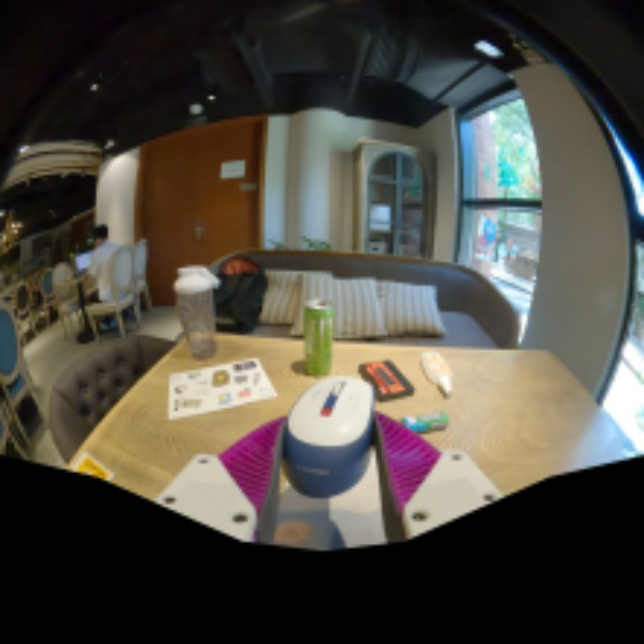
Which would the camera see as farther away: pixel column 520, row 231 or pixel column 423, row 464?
pixel column 520, row 231

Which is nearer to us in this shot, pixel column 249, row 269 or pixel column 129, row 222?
pixel column 249, row 269

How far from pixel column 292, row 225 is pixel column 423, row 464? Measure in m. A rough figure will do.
2.9

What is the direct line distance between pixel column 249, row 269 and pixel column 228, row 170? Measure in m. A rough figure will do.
2.0

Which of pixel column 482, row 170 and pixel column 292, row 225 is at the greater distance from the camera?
pixel column 292, row 225

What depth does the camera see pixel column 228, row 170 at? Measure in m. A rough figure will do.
2.6

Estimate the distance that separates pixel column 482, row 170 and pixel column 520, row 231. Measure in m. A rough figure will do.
0.8

